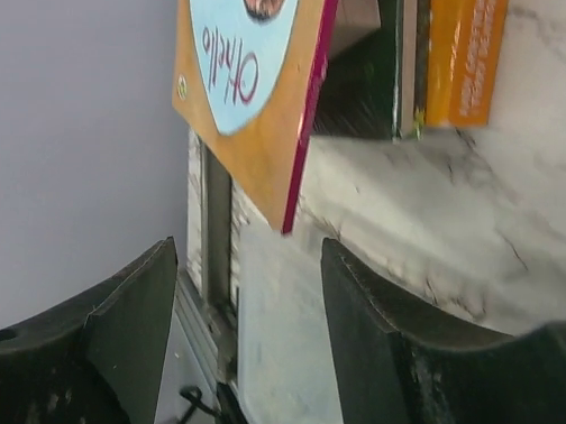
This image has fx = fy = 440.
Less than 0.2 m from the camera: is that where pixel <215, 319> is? no
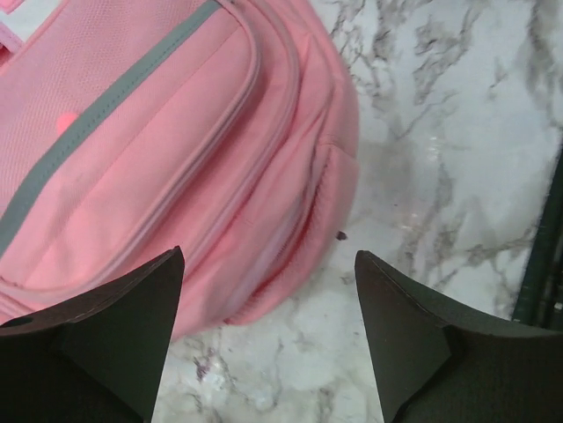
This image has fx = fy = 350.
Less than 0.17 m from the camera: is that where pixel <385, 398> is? yes
